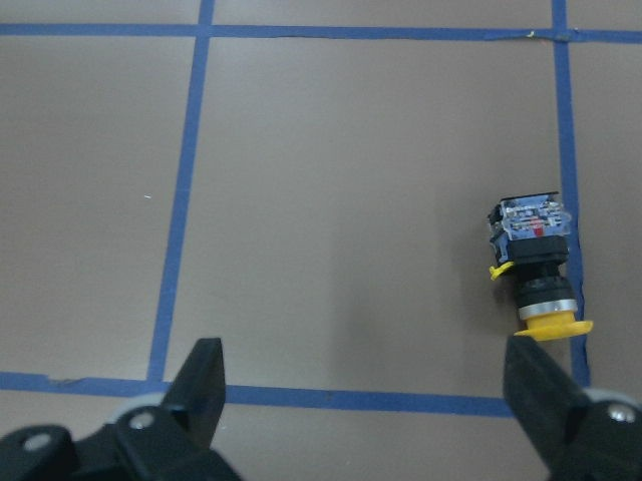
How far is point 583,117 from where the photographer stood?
0.300m

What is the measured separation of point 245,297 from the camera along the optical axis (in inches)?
11.02

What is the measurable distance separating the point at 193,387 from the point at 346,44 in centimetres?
26.8

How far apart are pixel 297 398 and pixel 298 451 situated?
0.092 feet

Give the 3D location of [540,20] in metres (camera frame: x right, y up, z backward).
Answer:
(0.143, 0.148, -0.317)

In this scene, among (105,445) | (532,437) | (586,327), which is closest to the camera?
(105,445)

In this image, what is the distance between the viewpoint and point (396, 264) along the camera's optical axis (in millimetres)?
282

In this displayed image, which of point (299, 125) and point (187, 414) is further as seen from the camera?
point (299, 125)

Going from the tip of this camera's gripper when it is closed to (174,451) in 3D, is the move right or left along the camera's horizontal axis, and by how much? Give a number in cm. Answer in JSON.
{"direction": "left", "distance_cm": 4.0}

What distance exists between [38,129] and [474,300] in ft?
0.994

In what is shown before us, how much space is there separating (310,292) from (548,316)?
0.429 feet

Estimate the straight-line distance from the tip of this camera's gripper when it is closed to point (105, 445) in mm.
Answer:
85

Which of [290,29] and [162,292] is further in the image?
[290,29]

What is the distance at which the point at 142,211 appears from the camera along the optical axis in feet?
0.970

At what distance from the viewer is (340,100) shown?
0.309 m

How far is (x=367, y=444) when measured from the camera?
258 mm

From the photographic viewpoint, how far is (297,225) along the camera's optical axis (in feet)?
0.950

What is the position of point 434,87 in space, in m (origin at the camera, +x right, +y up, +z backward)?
(0.070, 0.100, -0.309)

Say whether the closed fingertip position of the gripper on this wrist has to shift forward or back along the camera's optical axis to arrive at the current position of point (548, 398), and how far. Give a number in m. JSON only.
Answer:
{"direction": "back", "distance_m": 0.045}

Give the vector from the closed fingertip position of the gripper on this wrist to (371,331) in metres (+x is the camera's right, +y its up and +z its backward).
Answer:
(0.013, -0.015, -0.113)

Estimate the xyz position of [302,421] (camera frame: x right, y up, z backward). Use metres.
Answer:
(-0.015, -0.102, -0.262)

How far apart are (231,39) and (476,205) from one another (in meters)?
0.200

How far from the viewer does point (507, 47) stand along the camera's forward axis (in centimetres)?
31.4

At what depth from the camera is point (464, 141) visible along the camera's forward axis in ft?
0.981

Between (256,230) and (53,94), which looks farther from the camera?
(53,94)

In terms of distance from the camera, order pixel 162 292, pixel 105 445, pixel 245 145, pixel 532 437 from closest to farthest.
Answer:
1. pixel 105 445
2. pixel 532 437
3. pixel 162 292
4. pixel 245 145

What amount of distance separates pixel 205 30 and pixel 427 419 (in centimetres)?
29.0
